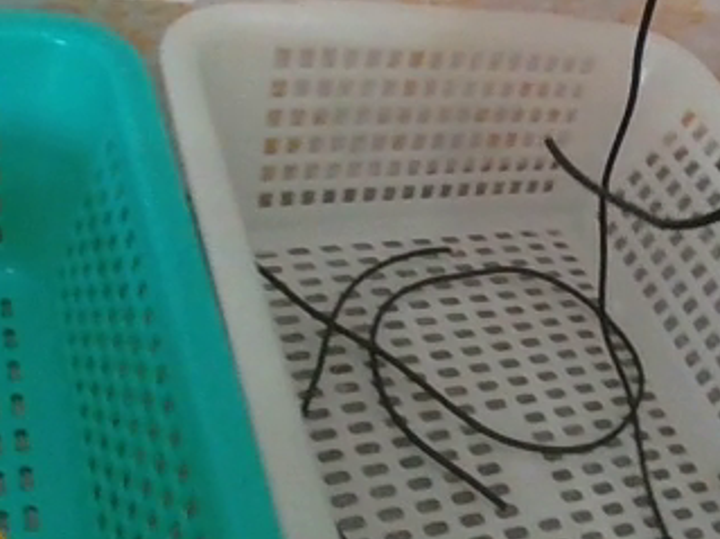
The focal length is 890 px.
Question: I need to know if the surface at 292,486 is closer than 19 in to the camera. Write 1 for yes and 0 for no.
Answer: 1

Question: Tell which is farther away: the surface at 177,136 or the surface at 420,443.
Answer: The surface at 420,443

Question: Please give distance of the surface at 527,280 from the surface at 71,107. I need it in inches.
Answer: 9.0 in

Question: Which one is closer up, the surface at 55,145 or the surface at 578,84?
Answer: The surface at 55,145

Question: Please verify whether the lens is less than 7 in from the surface at 527,280. Write 1 for yes and 0 for no.
Answer: 0

Question: What depth does the camera see the surface at 71,107 at? I need it in inches.
Answer: 12.9 in

Question: Estimate the distance that separates the surface at 55,145 and the surface at 177,136. I need it in inches.
Answer: 2.4 in

